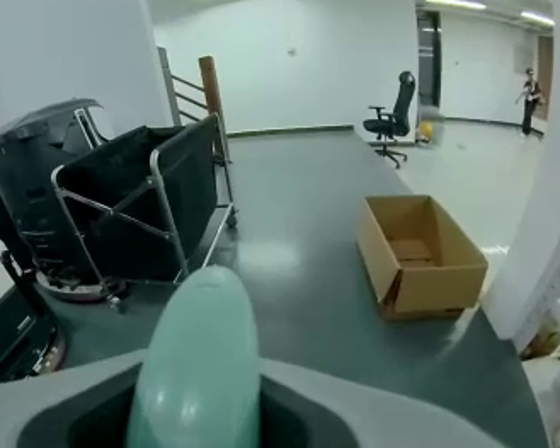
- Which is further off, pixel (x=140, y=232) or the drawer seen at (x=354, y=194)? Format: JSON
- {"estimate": null}
- Locate the floor with one point. Format: JSON
- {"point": [305, 222]}
- Distance of the open cardboard box from the lens (metres)? Format: JSON
- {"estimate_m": 1.47}
